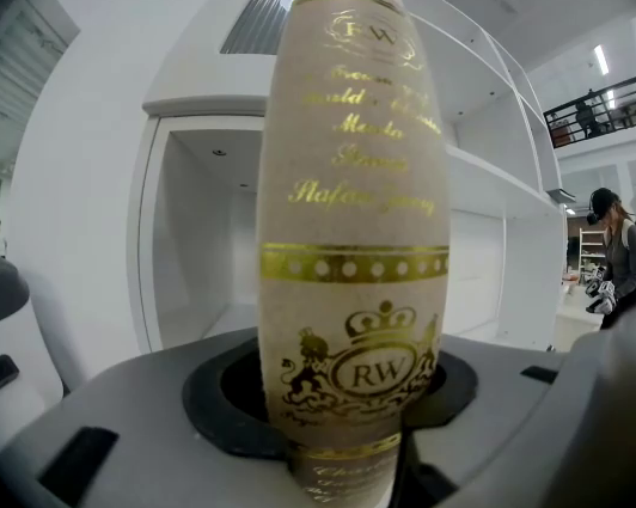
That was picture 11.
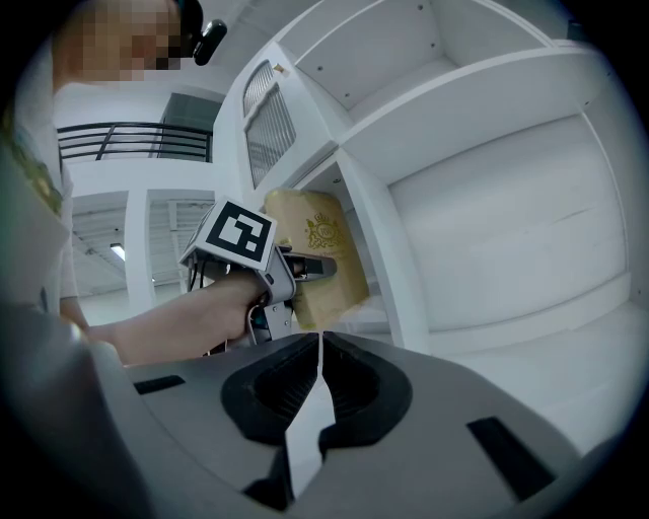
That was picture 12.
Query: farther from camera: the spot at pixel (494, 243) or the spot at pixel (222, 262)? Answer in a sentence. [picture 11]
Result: Out of the spot at pixel (494, 243) and the spot at pixel (222, 262), the one further from the camera is the spot at pixel (494, 243).
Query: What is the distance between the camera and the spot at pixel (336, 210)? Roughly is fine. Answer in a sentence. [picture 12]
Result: Looking through the camera, the spot at pixel (336, 210) is about 31 cm away.
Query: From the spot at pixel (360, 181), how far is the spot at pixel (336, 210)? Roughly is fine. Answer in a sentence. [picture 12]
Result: The 3D distance between the spot at pixel (360, 181) and the spot at pixel (336, 210) comes to 11 cm.
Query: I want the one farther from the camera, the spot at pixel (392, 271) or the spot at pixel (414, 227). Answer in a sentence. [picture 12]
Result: Between the spot at pixel (392, 271) and the spot at pixel (414, 227), the one lying at greater depth is the spot at pixel (414, 227).
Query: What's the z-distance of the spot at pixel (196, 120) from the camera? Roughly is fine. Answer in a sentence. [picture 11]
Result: The distance between the lens and the spot at pixel (196, 120) is 12 cm.
